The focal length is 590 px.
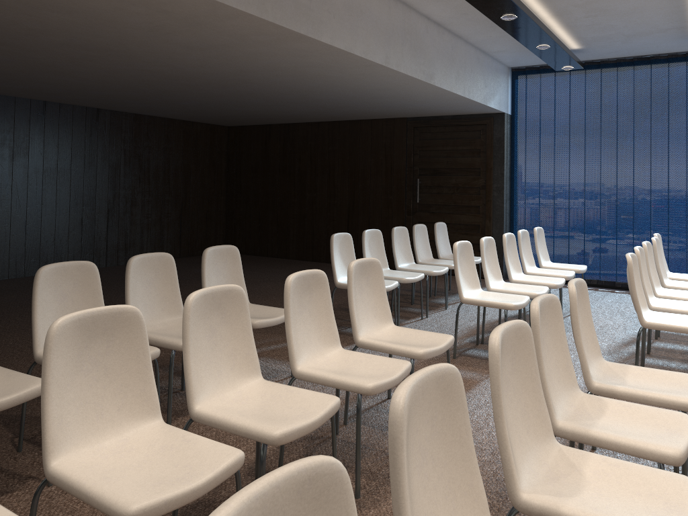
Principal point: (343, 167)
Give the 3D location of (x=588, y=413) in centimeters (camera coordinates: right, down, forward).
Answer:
(97, 98, 233)

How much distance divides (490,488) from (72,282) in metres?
2.35

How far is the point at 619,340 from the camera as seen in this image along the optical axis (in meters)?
5.29

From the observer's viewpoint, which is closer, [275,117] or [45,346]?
[45,346]

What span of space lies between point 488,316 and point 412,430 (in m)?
5.10

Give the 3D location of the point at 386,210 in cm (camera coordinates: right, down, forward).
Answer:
(69, 71, 958)

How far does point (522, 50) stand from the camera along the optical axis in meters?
7.68

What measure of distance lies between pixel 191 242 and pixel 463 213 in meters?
4.96

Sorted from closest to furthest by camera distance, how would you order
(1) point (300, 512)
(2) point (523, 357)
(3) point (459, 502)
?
(1) point (300, 512)
(3) point (459, 502)
(2) point (523, 357)

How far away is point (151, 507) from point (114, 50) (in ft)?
13.8

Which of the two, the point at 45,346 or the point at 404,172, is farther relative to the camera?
the point at 404,172

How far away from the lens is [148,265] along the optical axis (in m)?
3.62

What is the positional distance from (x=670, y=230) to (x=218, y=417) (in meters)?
7.19

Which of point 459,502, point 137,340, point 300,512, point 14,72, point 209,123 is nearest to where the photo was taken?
point 300,512

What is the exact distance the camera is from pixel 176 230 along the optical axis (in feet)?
34.1

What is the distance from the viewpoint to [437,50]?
6510 mm

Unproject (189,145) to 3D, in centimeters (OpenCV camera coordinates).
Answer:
(-279, -39, 1066)

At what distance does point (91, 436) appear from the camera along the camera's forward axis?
1932 millimetres

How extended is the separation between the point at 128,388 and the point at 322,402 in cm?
75

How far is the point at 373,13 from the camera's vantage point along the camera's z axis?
17.4 ft

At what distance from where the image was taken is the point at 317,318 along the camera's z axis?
3065 mm

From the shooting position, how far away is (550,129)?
851 centimetres

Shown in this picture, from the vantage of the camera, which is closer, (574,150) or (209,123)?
(574,150)
